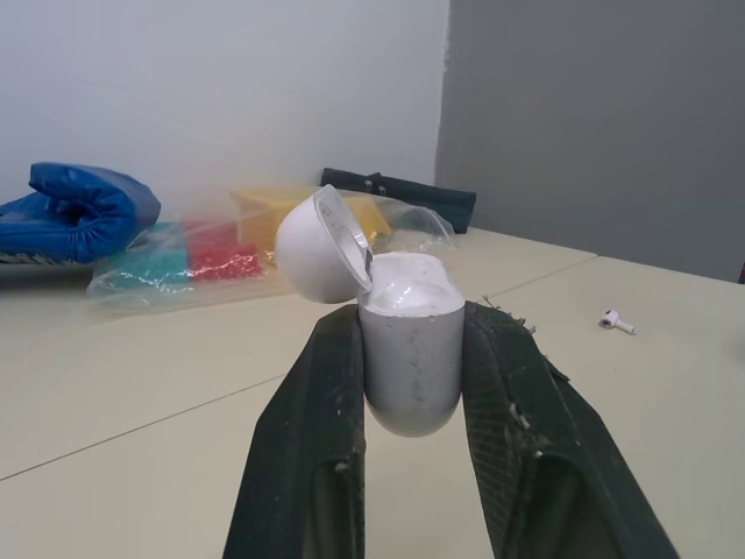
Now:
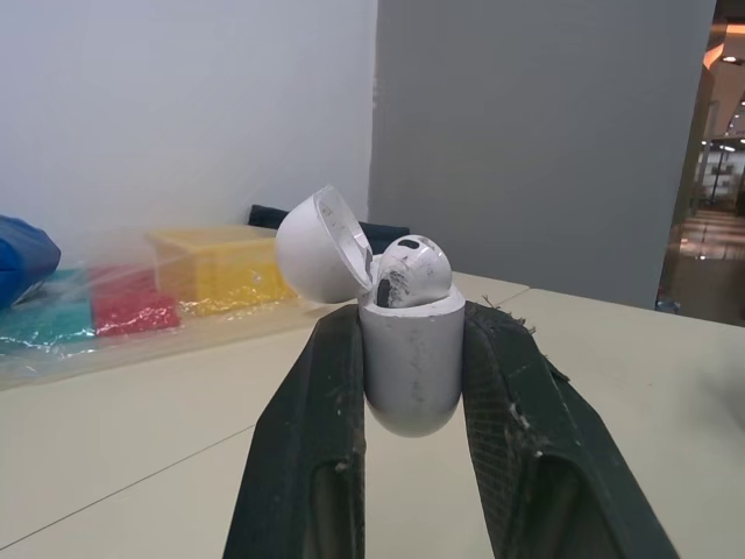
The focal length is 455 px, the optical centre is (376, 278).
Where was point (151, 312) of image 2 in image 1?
[240, 259]
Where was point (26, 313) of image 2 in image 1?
[138, 254]
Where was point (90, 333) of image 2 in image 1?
[190, 274]
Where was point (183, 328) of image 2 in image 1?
[266, 275]
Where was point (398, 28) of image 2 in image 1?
out of view
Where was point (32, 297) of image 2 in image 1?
[140, 243]
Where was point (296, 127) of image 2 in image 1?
[368, 89]
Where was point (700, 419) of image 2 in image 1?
out of view
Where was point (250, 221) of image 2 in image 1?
[323, 181]
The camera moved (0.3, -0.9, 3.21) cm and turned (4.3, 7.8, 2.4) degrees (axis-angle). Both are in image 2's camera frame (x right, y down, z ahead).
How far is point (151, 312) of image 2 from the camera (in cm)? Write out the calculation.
Same point in image 1: (240, 259)
Lens distortion: small
Corrected for the turn = (240, 259) rotated by (-4.3, -7.8, -2.4) degrees = (169, 300)
Shift in x = 169 − 151 = 18 px
Pixels from centre = 169 − 376 = -207 px
Depth = (focal length × move right − pixels from centre × move ahead) ÷ shift = (455 × 0.3 − (-207) × 3.21) ÷ 18 = (136.5 − (-664.47)) ÷ 18 = 800.97 ÷ 18 = 44.5 cm
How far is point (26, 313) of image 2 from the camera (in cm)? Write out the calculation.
Same point in image 1: (138, 254)
Lens distortion: too large to triangulate
Depth ≈ 37.8 cm
